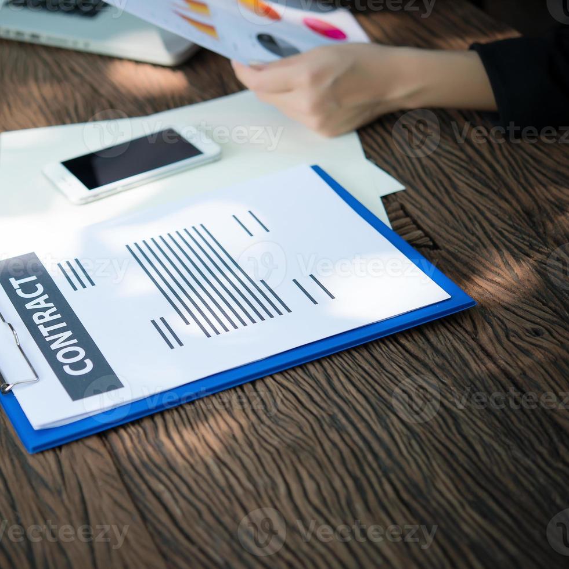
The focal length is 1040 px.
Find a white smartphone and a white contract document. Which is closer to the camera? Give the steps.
White smartphone: pixel (132, 163), depth ≈ 77.4 cm
White contract document: pixel (182, 292), depth ≈ 65.2 cm
Comparison: 65.2 < 77.4
Closer to the camera: white contract document
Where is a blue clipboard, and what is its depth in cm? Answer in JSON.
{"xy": [230, 374], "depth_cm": 60.4}
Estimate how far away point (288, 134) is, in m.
0.818
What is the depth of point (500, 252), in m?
0.683
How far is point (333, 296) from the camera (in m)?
0.640
